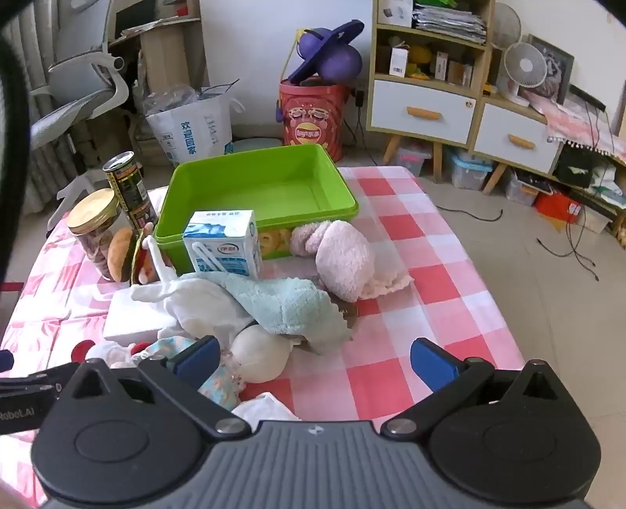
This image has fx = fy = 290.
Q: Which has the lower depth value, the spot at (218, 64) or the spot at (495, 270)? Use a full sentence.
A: Weighing the spot at (218, 64) against the spot at (495, 270) for camera distance, the nearer is the spot at (495, 270).
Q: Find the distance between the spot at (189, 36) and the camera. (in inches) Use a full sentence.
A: In camera coordinates, the spot at (189, 36) has a depth of 38.1 inches.
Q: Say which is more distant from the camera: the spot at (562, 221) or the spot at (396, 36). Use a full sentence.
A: Looking at the spot at (562, 221) and the spot at (396, 36), the one further back is the spot at (562, 221).
